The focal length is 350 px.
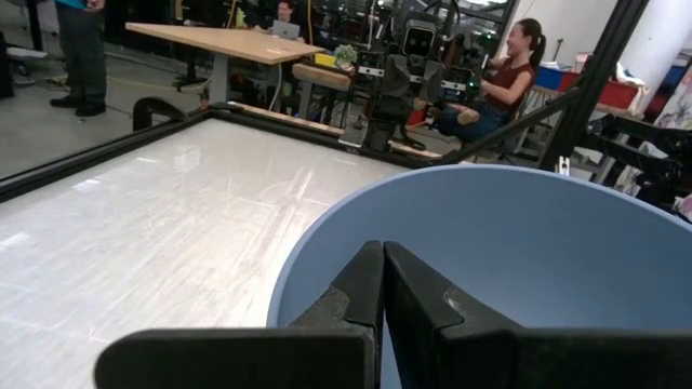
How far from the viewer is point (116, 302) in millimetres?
278

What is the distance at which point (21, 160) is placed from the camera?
1982mm

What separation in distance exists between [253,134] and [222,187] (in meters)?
0.25

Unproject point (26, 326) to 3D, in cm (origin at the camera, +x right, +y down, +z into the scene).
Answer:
(-22.6, 9.1, 24.3)

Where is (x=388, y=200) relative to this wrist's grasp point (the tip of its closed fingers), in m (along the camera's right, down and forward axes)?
(0.004, -0.018, 0.021)

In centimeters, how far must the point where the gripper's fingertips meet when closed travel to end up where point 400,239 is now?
3.1

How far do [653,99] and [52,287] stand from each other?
16.256 feet

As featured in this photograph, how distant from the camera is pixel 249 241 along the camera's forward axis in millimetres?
390

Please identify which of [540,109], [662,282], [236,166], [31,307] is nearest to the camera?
[662,282]

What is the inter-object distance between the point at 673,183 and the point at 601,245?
821 millimetres

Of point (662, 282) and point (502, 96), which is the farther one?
point (502, 96)

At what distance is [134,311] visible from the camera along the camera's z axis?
0.27m

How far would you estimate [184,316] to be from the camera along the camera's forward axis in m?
0.28

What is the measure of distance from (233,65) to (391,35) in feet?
6.14

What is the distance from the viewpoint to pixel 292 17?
4.19m

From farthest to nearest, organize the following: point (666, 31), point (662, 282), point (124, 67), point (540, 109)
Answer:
point (124, 67) > point (666, 31) > point (540, 109) > point (662, 282)

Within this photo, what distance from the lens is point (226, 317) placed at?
289 millimetres

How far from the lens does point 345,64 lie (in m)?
2.29

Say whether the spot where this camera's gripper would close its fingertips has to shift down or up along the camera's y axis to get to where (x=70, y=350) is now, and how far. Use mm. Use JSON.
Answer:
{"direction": "down", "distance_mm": 85}

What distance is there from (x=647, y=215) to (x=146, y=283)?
0.34 m

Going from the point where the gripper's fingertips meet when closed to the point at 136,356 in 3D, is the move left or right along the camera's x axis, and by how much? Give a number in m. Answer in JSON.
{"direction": "left", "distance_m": 0.032}

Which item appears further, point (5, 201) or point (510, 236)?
point (5, 201)

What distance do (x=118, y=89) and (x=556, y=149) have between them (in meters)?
4.19

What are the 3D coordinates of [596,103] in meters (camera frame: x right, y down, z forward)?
(0.473, -0.181, 0.663)

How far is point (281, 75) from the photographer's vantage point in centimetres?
248.2

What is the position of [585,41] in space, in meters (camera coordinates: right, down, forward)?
(3.107, -2.055, 4.551)
